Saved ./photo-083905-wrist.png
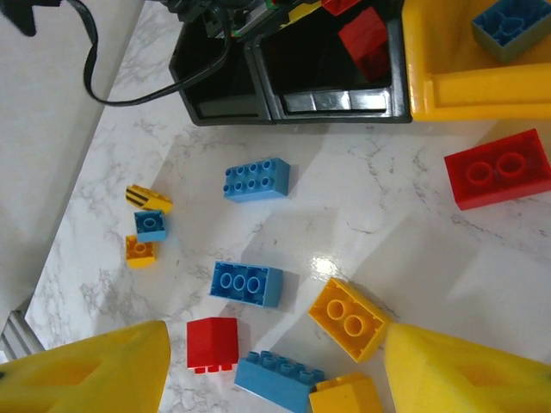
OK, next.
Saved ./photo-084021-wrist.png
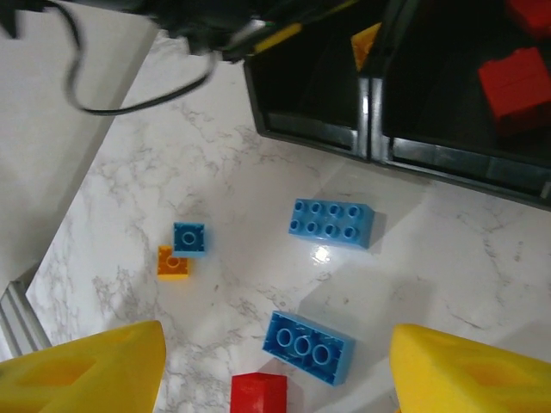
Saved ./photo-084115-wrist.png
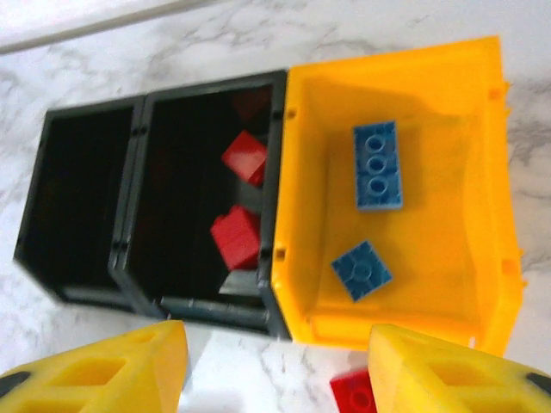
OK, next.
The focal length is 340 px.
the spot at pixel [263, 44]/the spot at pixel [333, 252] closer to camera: The spot at pixel [333, 252].
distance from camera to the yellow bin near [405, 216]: 24.9 centimeters.
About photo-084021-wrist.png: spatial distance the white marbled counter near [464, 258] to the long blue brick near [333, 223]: 9.4 centimeters.
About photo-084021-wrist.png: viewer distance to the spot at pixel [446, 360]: 6.8 centimeters.
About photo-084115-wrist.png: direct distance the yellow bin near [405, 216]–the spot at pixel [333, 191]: 5.8 centimeters.
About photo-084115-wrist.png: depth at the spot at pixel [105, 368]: 7.1 centimeters.
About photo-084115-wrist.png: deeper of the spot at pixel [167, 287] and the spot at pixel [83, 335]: The spot at pixel [83, 335].
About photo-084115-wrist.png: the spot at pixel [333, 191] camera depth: 27.3 centimeters.
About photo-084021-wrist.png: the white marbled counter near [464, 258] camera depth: 22.5 centimeters.
